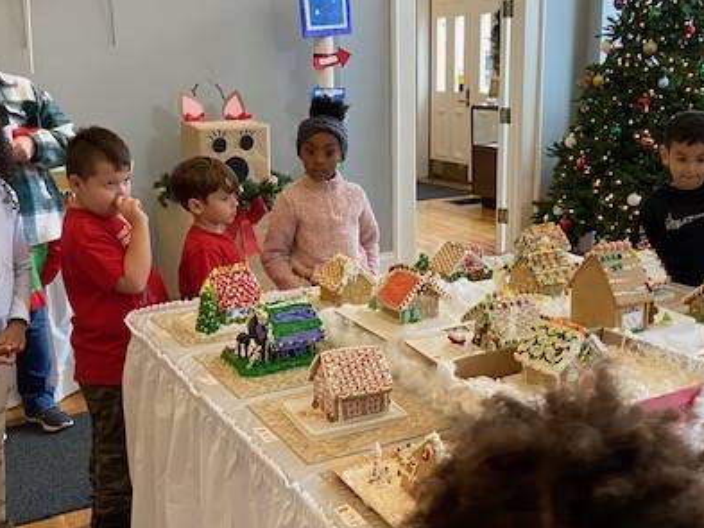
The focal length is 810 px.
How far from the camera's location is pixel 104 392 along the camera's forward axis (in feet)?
7.57

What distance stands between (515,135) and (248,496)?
491 cm

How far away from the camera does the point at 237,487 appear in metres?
1.53

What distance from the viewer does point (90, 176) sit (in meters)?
2.08

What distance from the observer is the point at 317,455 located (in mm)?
1382

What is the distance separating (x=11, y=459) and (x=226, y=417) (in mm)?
1914

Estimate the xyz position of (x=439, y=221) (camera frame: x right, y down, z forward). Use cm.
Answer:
(82, -40, 742)

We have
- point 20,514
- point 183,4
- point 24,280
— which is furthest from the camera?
point 183,4

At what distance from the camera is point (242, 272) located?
2069mm

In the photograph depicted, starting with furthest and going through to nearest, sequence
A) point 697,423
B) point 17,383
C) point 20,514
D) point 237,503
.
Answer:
point 17,383 → point 20,514 → point 237,503 → point 697,423

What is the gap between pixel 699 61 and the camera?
14.9ft

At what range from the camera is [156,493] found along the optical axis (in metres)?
2.03

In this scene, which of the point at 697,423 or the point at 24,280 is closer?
the point at 697,423

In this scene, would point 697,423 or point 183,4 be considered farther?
point 183,4

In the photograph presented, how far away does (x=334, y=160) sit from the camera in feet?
8.57

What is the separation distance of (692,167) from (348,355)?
137cm

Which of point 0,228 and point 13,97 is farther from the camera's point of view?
point 13,97

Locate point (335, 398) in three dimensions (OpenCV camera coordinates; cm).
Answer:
(-3, 24, 146)

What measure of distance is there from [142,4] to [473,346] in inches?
136

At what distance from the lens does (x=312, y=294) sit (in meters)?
2.27

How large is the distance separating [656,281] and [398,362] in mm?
729

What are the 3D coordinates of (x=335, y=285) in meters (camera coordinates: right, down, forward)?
(-0.04, 0.06, 2.15)

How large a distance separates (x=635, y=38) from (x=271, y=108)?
224 centimetres
